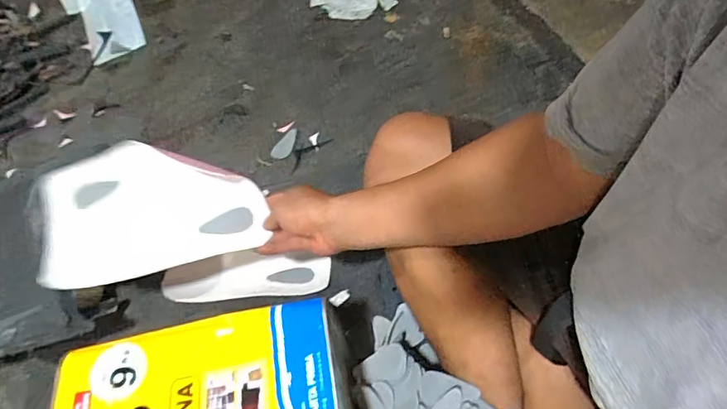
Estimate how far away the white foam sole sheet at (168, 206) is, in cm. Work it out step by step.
Opposite edges: (39, 262), (267, 204)
Actual size ≈ 28.8 cm
Size in the image = √((267 − 39)² + (262 − 204)²) = 235 px
Focal length ≈ 460 px
Depth = focal length × actual size / size in the image = 460 × 28.8 / 235 = 56.4 cm
